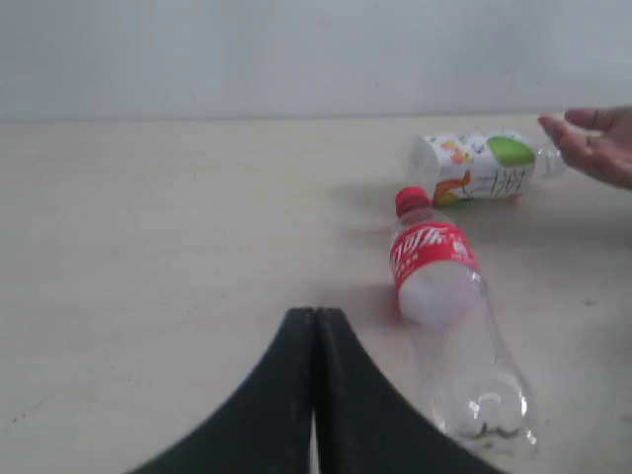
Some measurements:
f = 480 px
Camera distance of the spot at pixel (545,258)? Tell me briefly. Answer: Relative to the camera, the spot at pixel (545,258) sits at a depth of 44.8 centimetres.
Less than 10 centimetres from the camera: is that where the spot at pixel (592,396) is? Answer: no
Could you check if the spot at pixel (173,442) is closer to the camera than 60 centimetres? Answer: yes
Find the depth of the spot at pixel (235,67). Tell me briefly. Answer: From the lens, the spot at pixel (235,67) is about 62.6 centimetres away.
